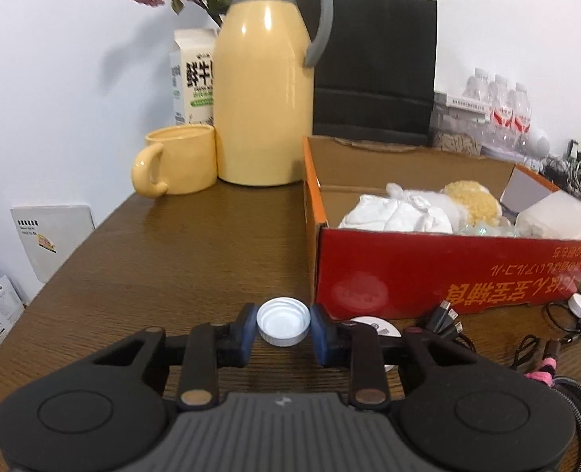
Prompt: Does the camera see the red cardboard box at 426,265 at a greater distance than the brown table at 191,258?
Response: no

Prompt: what is distance of the yellow mug at 175,162 to the camera
Answer in centimeters.
Response: 34.3 centimetres

Prompt: i need the depth for the white bottle cap at 283,321
Answer in centimeters.
Response: 13.5 centimetres

Prompt: Which one is closer up, the yellow thermos at 262,90 or the black paper bag at 374,69?
Response: the yellow thermos

